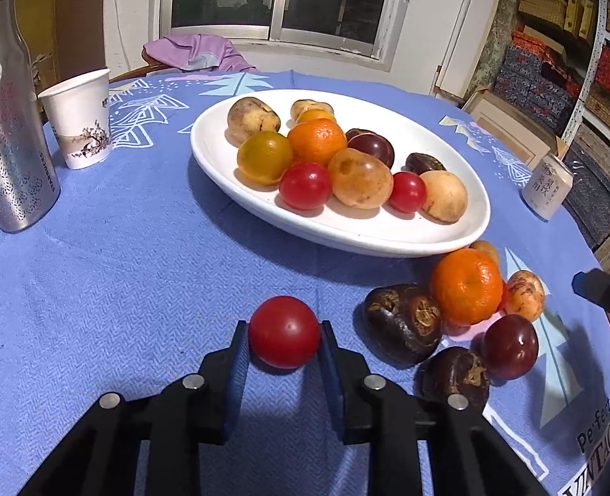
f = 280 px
How far from the camera would you say the surface at 180,60 is? Reply in plain English.
Answer:
In camera coordinates, the surface at 180,60 has a depth of 0.761 meters.
Which is nearer to us in this shot, the surface at 311,117 or the surface at 417,295? Reply in plain English.
Answer:
Measured from the camera, the closer of the surface at 311,117 and the surface at 417,295 is the surface at 417,295.
Compare the depth of the surface at 76,170 and the surface at 421,87. Which is farther? Reply in plain English.
Answer:
In this photo, of the surface at 76,170 and the surface at 421,87, the more distant one is the surface at 421,87.
